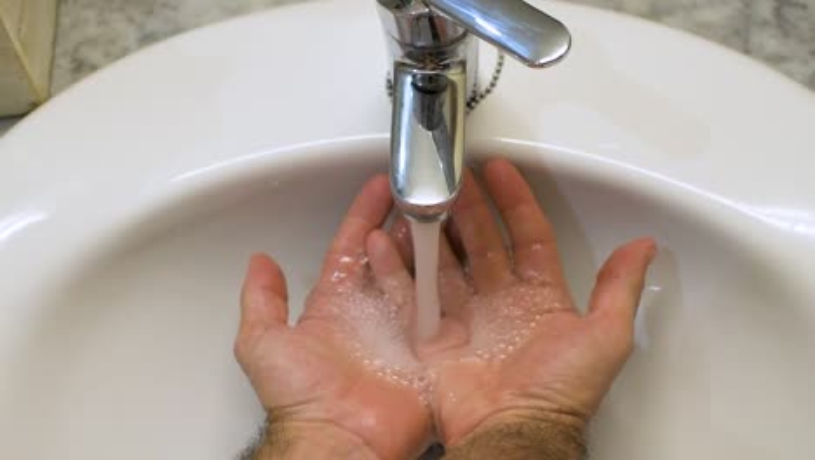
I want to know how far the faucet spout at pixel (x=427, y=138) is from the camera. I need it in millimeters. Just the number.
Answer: 820
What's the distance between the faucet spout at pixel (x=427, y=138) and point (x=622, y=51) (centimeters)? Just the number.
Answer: 19.5
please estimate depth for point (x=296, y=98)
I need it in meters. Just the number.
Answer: 0.947
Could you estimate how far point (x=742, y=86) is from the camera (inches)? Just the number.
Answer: 36.6
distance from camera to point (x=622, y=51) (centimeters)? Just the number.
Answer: 95.0
